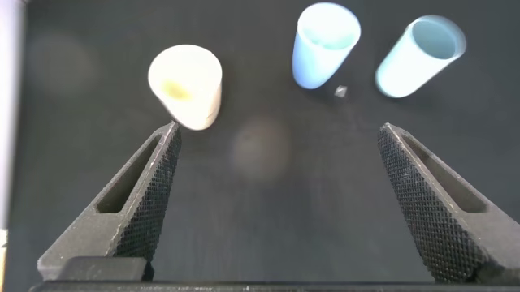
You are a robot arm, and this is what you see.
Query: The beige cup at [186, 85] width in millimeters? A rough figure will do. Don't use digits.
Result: seventy-seven millimetres
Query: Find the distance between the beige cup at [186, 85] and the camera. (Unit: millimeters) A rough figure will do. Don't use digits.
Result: three hundred forty-nine millimetres
